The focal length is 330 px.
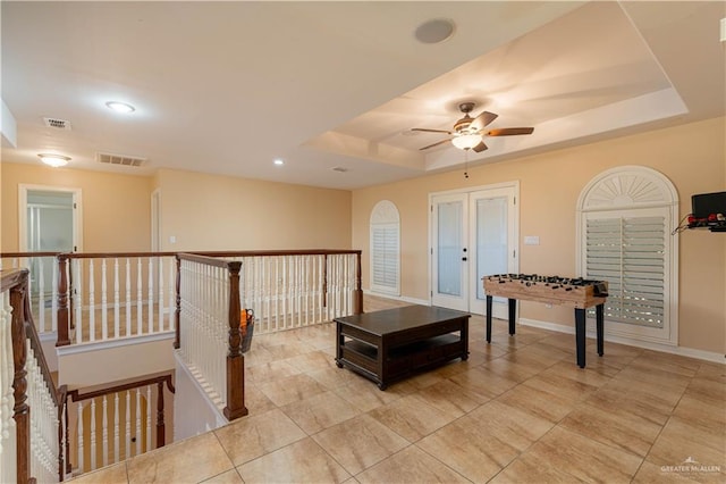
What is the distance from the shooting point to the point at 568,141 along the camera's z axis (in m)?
4.23

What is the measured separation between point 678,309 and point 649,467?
2656 mm

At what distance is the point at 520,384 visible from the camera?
9.78 feet

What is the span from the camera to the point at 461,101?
3.61 metres

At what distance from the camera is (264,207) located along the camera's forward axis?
6801mm

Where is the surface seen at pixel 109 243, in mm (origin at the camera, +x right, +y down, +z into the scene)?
(-4689, 31, 6113)

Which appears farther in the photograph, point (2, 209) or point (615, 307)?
point (2, 209)

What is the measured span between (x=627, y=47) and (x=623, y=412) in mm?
2822

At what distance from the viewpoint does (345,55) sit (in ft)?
7.61

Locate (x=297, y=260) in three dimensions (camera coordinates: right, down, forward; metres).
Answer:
(-0.94, 0.27, 4.78)

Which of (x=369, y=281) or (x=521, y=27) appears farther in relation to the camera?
(x=369, y=281)

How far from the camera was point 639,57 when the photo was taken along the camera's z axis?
2.77m

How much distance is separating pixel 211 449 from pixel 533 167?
201 inches

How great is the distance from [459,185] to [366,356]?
151 inches

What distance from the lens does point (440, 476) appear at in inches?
72.6

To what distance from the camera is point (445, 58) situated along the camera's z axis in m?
2.34

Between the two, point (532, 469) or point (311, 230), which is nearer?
point (532, 469)

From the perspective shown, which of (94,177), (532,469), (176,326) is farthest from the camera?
(94,177)

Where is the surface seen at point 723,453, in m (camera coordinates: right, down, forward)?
(2.22, 1.31, 2.04)

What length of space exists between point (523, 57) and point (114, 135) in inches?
178

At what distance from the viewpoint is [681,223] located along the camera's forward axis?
3.67m

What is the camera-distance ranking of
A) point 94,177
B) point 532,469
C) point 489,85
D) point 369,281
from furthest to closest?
point 369,281 > point 94,177 > point 489,85 > point 532,469

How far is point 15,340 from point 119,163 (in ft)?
14.9
